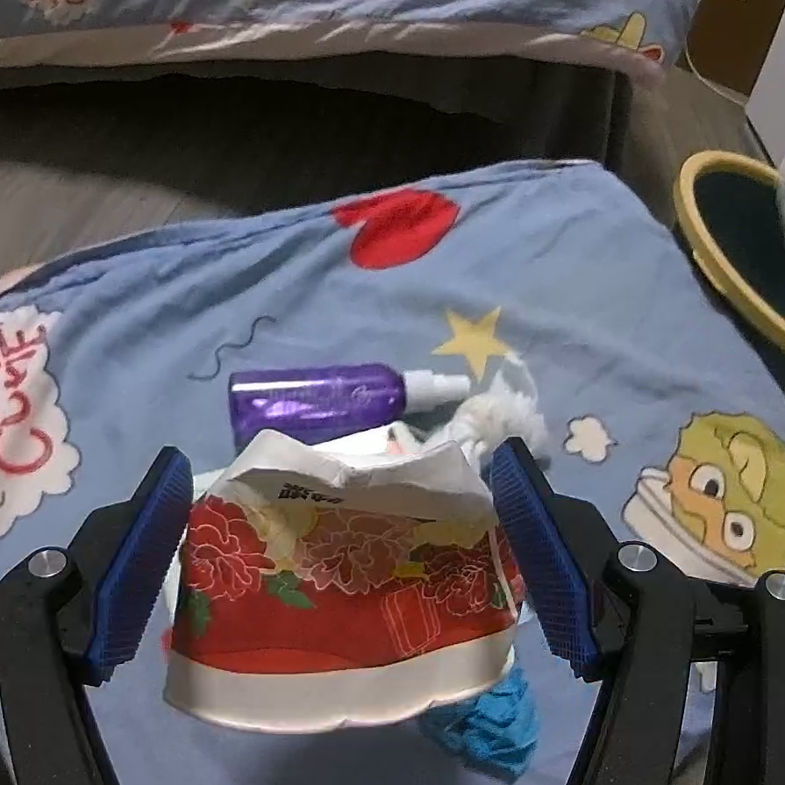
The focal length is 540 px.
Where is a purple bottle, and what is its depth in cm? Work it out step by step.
Location: (312, 404)
Endpoints: (230, 412), (469, 392)
Apparent size = √((469 − 230)² + (412 − 392)²) = 240 px
Physical size ≈ 12.7 cm
Depth = focal length × physical size / apparent size = 540 × 12.7 / 240 = 28.6 cm
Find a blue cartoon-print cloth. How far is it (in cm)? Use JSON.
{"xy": [117, 345], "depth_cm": 29.9}
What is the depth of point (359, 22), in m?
0.522
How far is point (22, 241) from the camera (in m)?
0.684
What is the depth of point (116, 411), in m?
0.277
